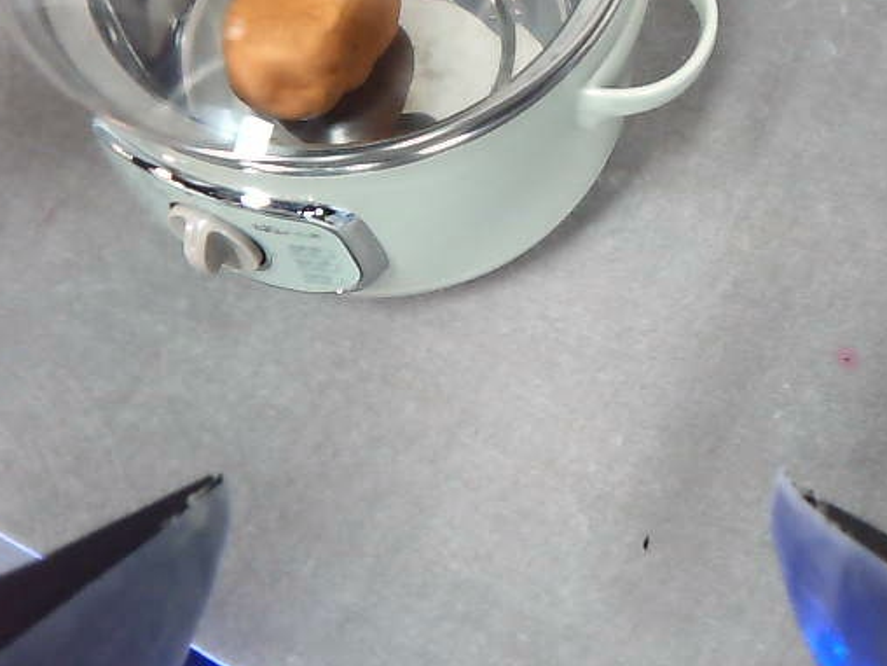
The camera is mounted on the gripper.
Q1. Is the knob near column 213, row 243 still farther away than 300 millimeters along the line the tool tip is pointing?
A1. no

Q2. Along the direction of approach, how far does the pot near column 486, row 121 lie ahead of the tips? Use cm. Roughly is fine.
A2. 17

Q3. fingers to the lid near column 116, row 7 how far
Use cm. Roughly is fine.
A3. 31

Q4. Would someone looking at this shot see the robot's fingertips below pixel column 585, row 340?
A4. yes

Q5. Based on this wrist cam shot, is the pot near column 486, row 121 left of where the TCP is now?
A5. yes

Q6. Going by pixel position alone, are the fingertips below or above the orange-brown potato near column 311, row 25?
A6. below

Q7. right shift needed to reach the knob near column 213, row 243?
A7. no

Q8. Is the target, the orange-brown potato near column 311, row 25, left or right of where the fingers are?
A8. left

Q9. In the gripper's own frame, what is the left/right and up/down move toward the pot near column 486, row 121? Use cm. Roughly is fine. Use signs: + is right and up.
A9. -1, 5

